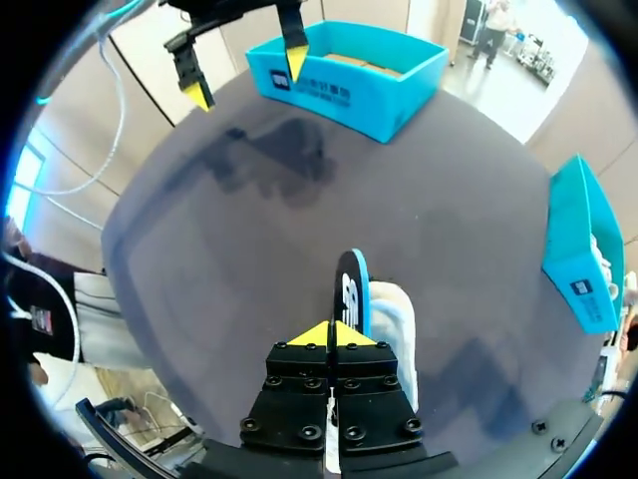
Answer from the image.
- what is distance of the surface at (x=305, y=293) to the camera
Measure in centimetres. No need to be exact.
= 28
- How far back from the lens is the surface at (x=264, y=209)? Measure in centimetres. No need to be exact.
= 32
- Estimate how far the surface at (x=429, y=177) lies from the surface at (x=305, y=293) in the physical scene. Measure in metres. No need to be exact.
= 0.28
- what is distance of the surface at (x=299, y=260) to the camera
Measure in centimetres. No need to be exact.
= 30
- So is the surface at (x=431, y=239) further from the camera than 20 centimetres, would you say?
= Yes
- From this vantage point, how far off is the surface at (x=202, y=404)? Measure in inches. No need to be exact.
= 9
